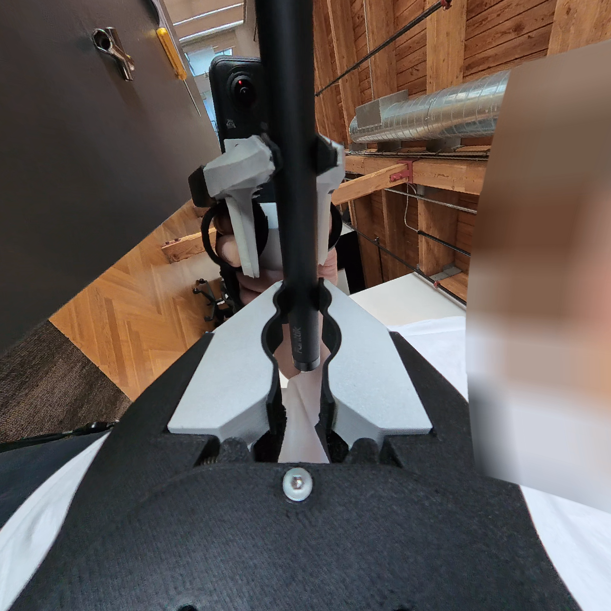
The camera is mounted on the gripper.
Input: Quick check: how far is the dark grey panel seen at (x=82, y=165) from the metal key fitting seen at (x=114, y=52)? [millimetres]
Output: 124 millimetres
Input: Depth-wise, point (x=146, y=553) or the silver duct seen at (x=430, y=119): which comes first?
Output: Point (x=146, y=553)
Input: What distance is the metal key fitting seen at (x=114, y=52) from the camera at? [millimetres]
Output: 163 millimetres
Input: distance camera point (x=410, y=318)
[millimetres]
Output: 2953 millimetres
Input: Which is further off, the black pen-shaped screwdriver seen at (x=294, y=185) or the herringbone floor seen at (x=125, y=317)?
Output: The herringbone floor
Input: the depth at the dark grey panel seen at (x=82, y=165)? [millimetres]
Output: 105 millimetres
